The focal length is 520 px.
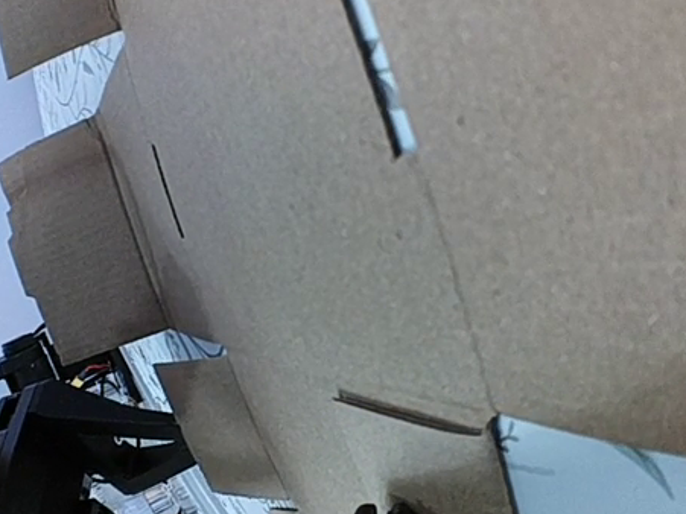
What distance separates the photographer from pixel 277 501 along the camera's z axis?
0.543 ft

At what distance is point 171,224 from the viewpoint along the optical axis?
0.495 feet

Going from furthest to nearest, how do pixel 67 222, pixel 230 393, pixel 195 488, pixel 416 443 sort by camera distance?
pixel 195 488, pixel 67 222, pixel 230 393, pixel 416 443

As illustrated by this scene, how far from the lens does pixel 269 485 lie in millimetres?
154

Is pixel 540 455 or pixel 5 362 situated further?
pixel 5 362

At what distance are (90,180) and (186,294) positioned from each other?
0.081 metres

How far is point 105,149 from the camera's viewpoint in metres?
0.206

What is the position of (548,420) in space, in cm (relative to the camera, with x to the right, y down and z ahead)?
(2.2, 1.8, 5.2)

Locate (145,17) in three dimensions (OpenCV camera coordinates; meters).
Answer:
(-0.051, -0.061, 0.117)

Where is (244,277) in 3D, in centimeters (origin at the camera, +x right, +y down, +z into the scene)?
(-2.2, 0.5, 11.4)

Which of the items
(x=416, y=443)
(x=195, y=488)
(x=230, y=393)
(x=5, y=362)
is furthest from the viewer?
(x=5, y=362)

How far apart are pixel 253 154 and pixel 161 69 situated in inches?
1.94

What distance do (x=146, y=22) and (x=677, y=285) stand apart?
128 mm

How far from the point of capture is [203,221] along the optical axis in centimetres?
12.4

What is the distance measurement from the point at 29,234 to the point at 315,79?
7.19 inches

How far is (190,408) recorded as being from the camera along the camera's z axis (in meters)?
0.162

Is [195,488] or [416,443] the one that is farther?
[195,488]

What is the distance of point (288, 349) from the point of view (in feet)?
0.349

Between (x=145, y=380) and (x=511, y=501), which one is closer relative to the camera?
(x=511, y=501)

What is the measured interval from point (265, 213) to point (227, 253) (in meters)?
0.028

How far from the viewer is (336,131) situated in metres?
0.067

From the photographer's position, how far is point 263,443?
15.2 cm
